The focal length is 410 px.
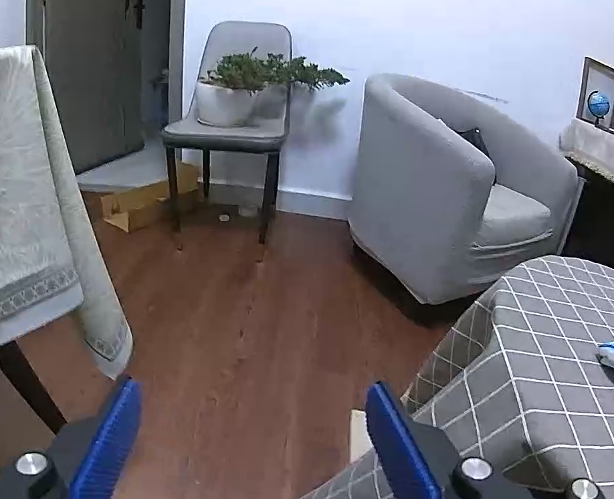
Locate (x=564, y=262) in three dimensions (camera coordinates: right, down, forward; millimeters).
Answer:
(348, 11, 473)

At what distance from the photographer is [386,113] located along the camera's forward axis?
113.7 centimetres

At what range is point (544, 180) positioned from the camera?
1287 mm

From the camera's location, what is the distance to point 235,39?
1.46 m

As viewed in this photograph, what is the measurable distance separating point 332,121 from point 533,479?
5.248 feet

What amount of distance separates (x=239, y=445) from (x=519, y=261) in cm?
101.4

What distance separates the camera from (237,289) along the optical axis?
4.080 feet

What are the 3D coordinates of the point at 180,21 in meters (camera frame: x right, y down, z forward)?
(-0.498, -0.983, 1.494)

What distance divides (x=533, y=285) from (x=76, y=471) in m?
0.45

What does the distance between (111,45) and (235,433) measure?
2.30 meters

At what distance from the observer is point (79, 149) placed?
6.822ft

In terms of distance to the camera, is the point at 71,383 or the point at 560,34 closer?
the point at 71,383

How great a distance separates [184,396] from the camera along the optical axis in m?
0.85

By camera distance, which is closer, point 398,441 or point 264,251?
point 398,441

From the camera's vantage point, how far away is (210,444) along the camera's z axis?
2.444ft

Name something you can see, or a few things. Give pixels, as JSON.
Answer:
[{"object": "checked tablecloth", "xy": [588, 437]}]

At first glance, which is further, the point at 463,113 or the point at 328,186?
the point at 328,186

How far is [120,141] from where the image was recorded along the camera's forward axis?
238.0cm
